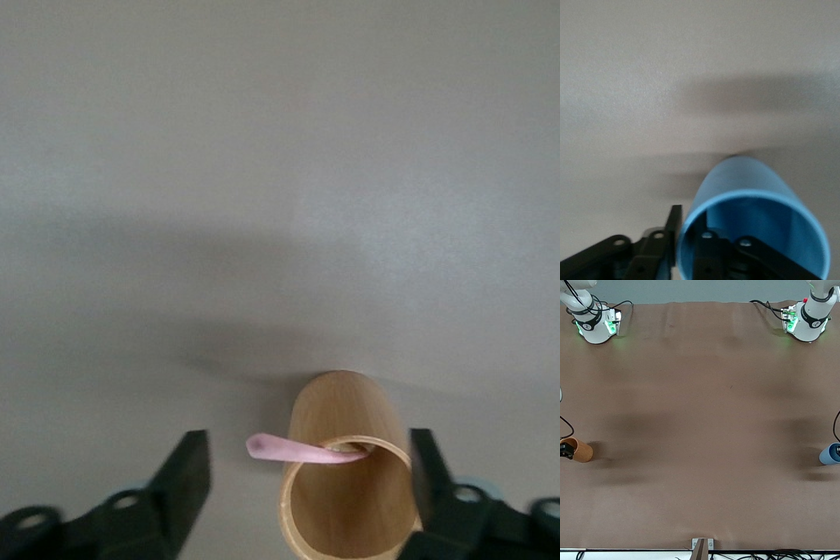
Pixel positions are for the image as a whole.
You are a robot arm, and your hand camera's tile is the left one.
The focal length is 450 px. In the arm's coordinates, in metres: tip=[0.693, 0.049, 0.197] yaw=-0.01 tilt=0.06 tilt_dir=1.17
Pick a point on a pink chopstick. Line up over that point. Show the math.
Pink chopstick: pixel (295, 448)
Where the gripper would land: (317, 342)
Offset right in the picture ≈ -0.009 m
Offset up in the picture ≈ -0.025 m
Picture right, in the arm's axes = (cos(yaw), sin(yaw)) = (cos(-0.01), sin(-0.01)) = (1.000, -0.010)
Picture up, in the arm's axes = (-sin(yaw), cos(yaw)) = (0.010, 1.000)
Move = offset right × picture right + offset up × picture up = -0.009 × (1.000, -0.010) + (-0.025) × (0.010, 1.000) = (-0.009, -0.025) m
New position = tip + move = (0.693, 0.049) + (-0.009, -0.025) = (0.684, 0.024) m
Distance to move = √((-0.009)² + (-0.025)²) = 0.027 m
Lined up before moving (within 0.02 m)? 0.027 ≥ 0.02, so no
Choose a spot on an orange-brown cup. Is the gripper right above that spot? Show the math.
Orange-brown cup: pixel (336, 403)
Where the gripper would land: (317, 342)
Offset right in the picture ≈ 0.013 m
Offset up in the picture ≈ -0.027 m
Picture right, in the arm's axes = (cos(yaw), sin(yaw)) = (cos(-0.01), sin(-0.01)) = (1.000, -0.010)
Picture up, in the arm's axes = (-sin(yaw), cos(yaw)) = (0.010, 1.000)
Move = offset right × picture right + offset up × picture up = 0.013 × (1.000, -0.010) + (-0.027) × (0.010, 1.000) = (0.013, -0.027) m
New position = tip + move = (0.693, 0.049) + (0.013, -0.027) = (0.706, 0.022) m
Distance to move = √(0.013² + (-0.027)²) = 0.030 m
Lined up (within 0.02 m)? 0.030 ≥ 0.02, so no
